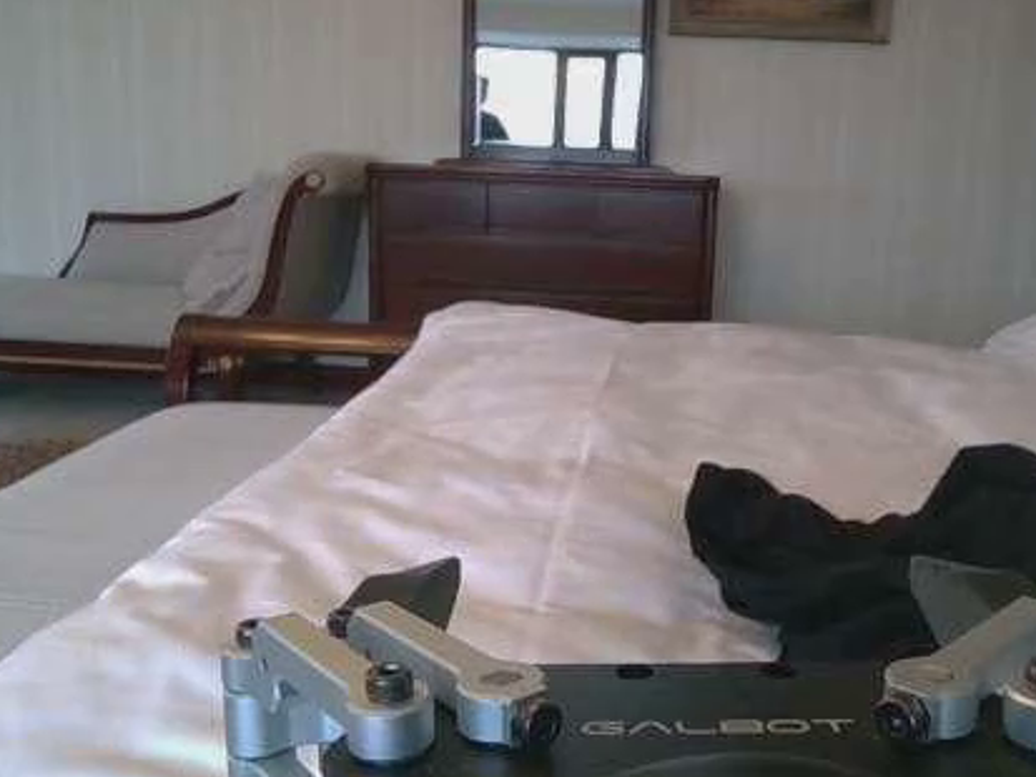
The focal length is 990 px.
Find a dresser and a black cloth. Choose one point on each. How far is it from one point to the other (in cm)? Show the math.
Dresser: pixel (593, 239), depth ≈ 326.8 cm
Black cloth: pixel (798, 570), depth ≈ 59.5 cm
Offset in the image plane ≈ 55.8 cm
Depth offset = 326.8 - 59.5 = 267.3 cm
Straight-line distance = sqrt(offset in the image plane^2 + depth offset^2) = sqrt(55.8^2 + 267.3^2) = 273.1 cm
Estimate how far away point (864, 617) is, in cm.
54.3
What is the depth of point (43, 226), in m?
3.768
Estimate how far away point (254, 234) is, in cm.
312.6
